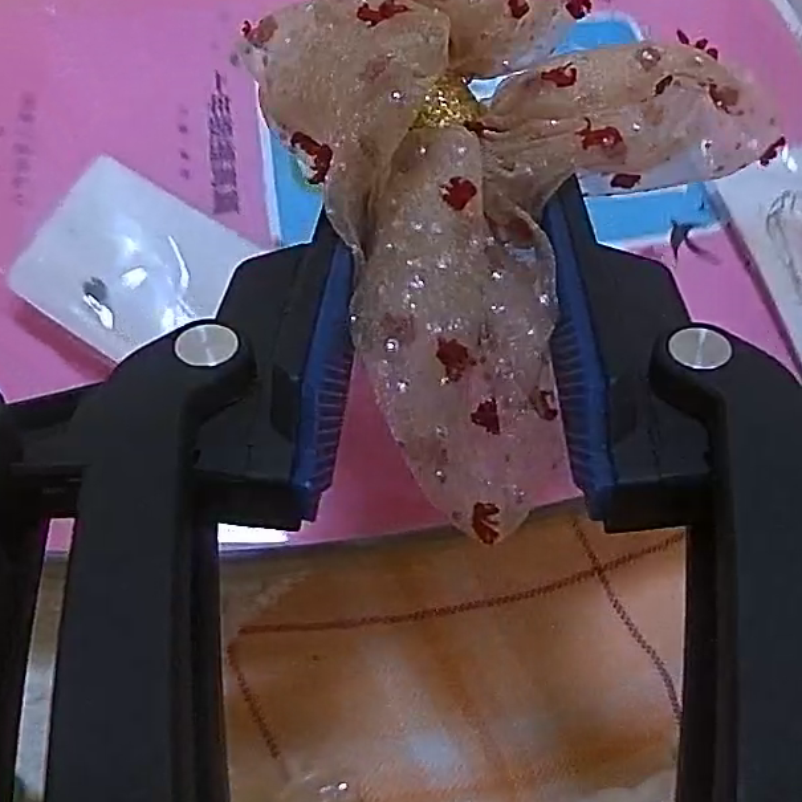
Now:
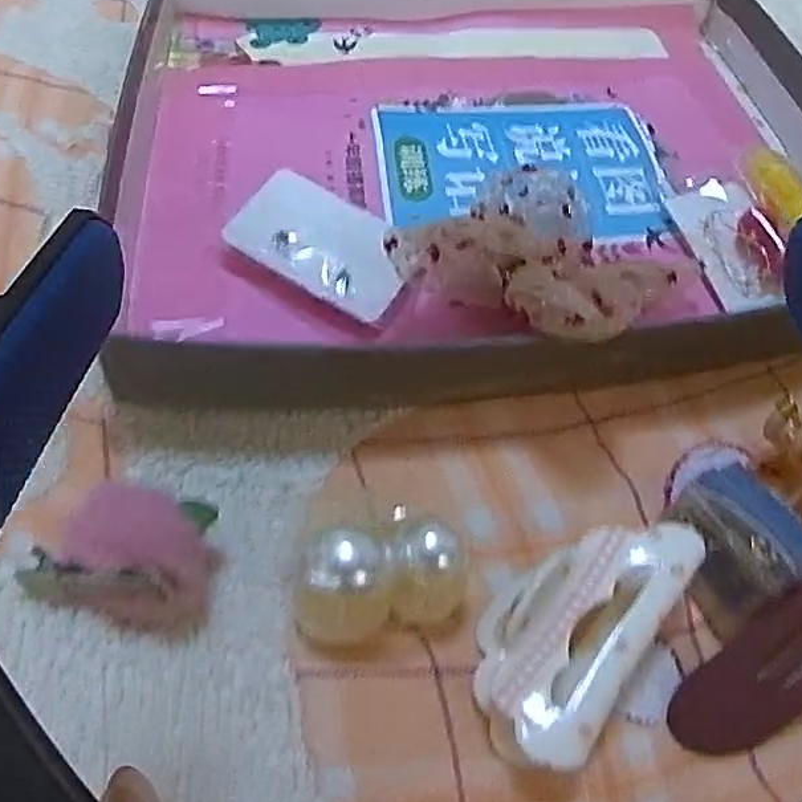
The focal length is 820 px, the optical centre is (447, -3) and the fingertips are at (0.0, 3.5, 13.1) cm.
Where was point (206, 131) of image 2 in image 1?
[10, 77]
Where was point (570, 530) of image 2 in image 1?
[575, 753]
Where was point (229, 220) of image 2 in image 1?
[25, 248]
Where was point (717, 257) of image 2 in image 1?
[786, 269]
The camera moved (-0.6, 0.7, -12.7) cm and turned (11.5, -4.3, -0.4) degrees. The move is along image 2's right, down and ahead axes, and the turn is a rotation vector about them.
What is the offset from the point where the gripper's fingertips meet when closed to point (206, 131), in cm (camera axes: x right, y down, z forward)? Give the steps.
In image 1: (10, 77)
Lens distortion: too large to triangulate
Depth: about 32.9 cm
Right of the camera: about -10.1 cm
Down from the camera: about 5.6 cm
From the fingertips = (right, down, depth) - fingertips = (-10.1, 5.6, 32.9) - (0.0, 3.5, 13.1) = (-10.1, 2.1, 19.8) cm
Between the fingers? no
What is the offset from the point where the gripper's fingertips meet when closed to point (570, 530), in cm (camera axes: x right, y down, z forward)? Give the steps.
In image 1: (575, 753)
Lens distortion: too large to triangulate
Depth: about 20.0 cm
Right of the camera: about 3.6 cm
Down from the camera: about 15.5 cm
From the fingertips = (right, down, depth) - fingertips = (3.6, 15.5, 20.0) - (0.0, 3.5, 13.1) = (3.6, 12.0, 6.9) cm
Between the fingers? no
